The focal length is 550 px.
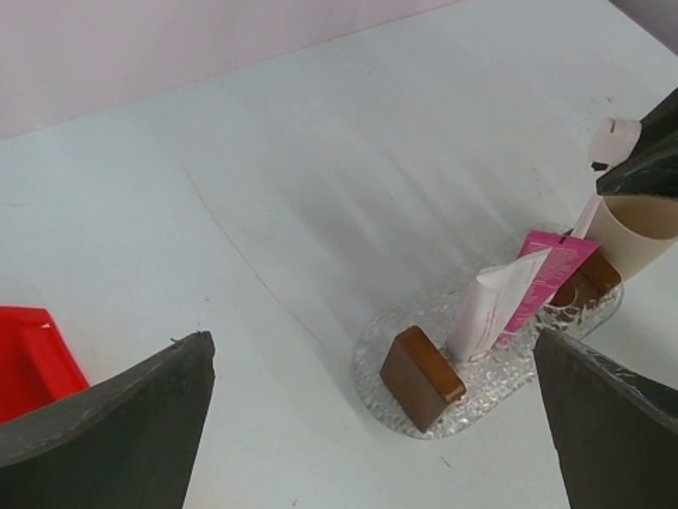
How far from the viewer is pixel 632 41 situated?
0.744 metres

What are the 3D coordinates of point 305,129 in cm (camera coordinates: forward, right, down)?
(58.9, -3.5, -13.1)

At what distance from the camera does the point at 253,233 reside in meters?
0.510

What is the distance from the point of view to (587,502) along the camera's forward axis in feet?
0.363

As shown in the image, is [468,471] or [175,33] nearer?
[468,471]

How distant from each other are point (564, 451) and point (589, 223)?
36.0cm

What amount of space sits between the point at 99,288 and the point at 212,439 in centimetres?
16.0

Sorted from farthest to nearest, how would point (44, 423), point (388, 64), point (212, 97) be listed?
point (388, 64) → point (212, 97) → point (44, 423)

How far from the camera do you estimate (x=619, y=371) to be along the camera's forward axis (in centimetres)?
10.8

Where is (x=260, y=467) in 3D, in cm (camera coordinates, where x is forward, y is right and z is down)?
(39.8, -5.7, 15.4)

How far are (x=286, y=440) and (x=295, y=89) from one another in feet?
1.259

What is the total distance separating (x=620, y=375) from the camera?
10.5 centimetres

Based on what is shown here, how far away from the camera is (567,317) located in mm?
450

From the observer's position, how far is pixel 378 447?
1.353 feet

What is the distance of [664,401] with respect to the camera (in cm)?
9.0

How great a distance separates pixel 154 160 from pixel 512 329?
36.9cm

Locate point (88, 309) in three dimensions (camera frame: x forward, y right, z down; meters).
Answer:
(0.454, -0.200, 0.044)

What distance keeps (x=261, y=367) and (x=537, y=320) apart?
0.768 feet

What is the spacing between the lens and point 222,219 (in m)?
0.516

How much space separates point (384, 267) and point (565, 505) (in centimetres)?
24.5

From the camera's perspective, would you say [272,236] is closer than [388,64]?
Yes

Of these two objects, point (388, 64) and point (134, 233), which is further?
point (388, 64)

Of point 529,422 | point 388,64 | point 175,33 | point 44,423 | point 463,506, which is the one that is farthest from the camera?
point 388,64
